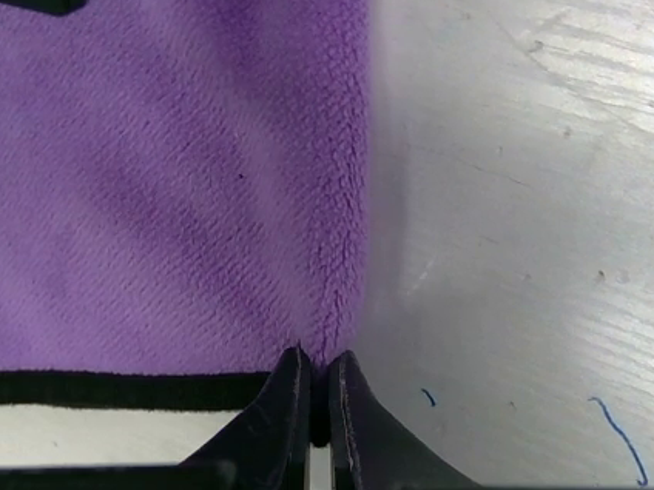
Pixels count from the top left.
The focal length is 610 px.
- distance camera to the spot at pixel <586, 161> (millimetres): 130
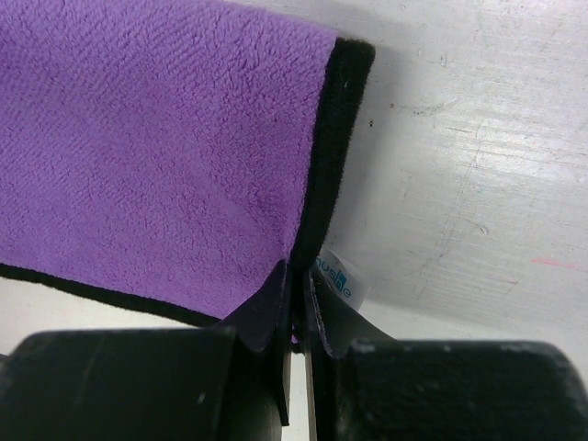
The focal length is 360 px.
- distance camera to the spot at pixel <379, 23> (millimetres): 101
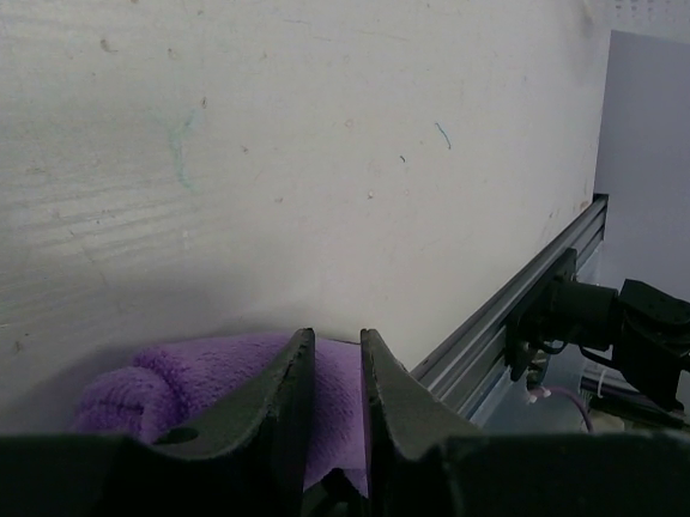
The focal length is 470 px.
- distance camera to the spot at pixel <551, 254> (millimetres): 486
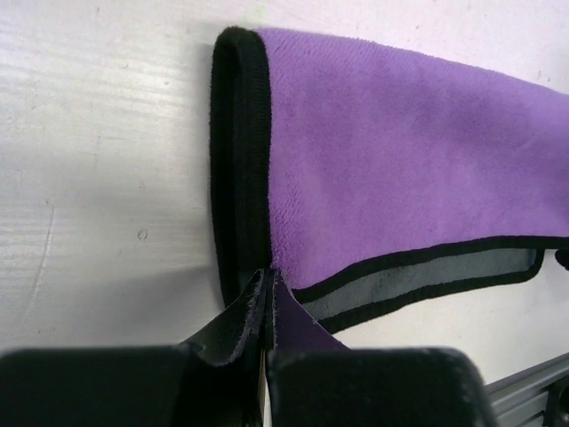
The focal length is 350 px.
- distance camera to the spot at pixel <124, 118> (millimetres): 135
